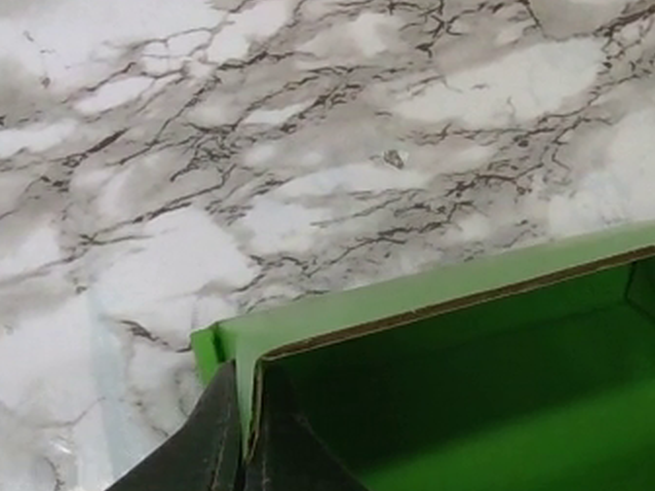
Q: Tell me how far into the scene the spot at pixel [117, 32] sits, measured from the camera. (Unit: m) No need to be exact.
A: 0.24 m
Q: Check whether the distance from the camera to the spot at pixel [351, 191] is below 0.42 m. (yes/no)
A: yes
Q: How big is the depth gap between the spot at pixel [404, 53] and the spot at pixel [501, 326], in m? No need to be exact.
A: 0.05 m
Q: Check if the spot at pixel [361, 20] is closer to camera than the spot at pixel [386, 377]. (yes/no)
A: no
